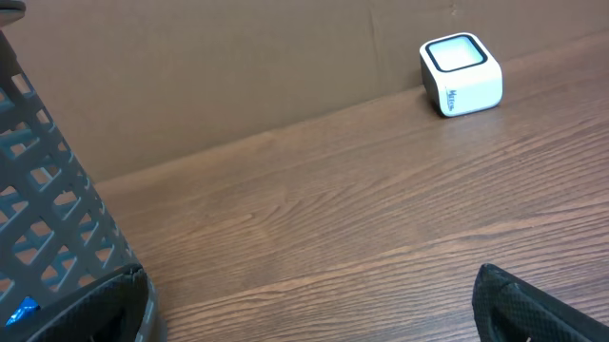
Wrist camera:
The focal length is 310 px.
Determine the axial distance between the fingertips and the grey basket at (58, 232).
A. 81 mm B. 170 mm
A.
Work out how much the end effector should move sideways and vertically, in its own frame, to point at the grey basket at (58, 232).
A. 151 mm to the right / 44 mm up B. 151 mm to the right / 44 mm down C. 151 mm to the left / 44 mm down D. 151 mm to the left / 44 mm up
C.
